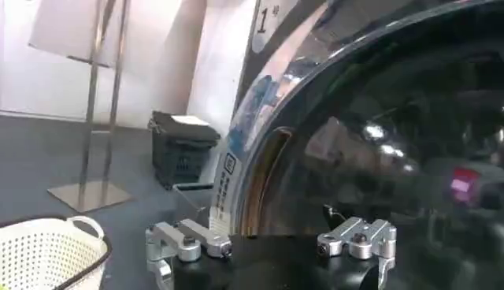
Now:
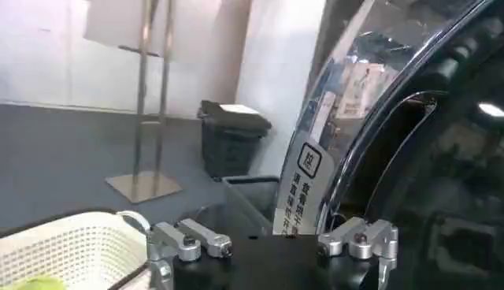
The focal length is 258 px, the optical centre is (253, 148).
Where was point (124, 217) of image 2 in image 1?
[76, 222]
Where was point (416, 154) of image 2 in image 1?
[284, 159]
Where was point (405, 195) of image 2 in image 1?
[279, 184]
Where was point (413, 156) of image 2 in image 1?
[282, 160]
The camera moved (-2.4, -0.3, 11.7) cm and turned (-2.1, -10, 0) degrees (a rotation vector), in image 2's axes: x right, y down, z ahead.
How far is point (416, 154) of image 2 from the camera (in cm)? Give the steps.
Match in image 1: (284, 159)
Lens distortion: small
Without the rotation = (284, 159) rotated by (2.1, 10, 0) degrees = (331, 150)
Shift in x = 331 - 416 = -85 px
Pixels from centre = 331 - 253 = 78 px
Depth = (focal length × move right - pixels from centre × move ahead) / shift = (258 × (-2.4) - 78 × 11.7) / (-85) = (-619.2 - 912.6) / (-85) = -1531.8 / (-85) = 18.0 cm
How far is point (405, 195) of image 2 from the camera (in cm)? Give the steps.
Match in image 1: (279, 184)
Lens distortion: small
Without the rotation = (279, 184) rotated by (2.1, 10, 0) degrees = (326, 175)
Shift in x = 326 - 405 = -79 px
Pixels from centre = 326 - 253 = 73 px
Depth = (focal length × move right - pixels from centre × move ahead) / shift = (258 × (-2.4) - 73 × 11.7) / (-79) = (-619.2 - 854.1) / (-79) = -1473.3 / (-79) = 18.6 cm
